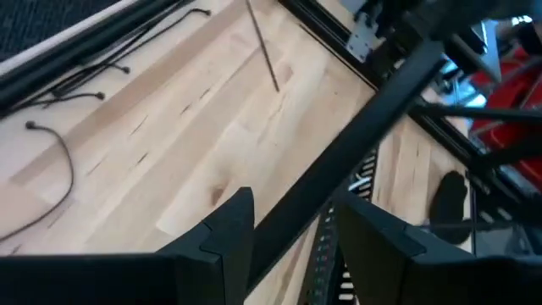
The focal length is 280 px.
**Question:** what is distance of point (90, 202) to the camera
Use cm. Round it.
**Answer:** Approx. 27 centimeters.

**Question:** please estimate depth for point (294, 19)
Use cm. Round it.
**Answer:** Approx. 57 centimeters.

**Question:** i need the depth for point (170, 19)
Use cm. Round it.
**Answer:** Approx. 41 centimeters.

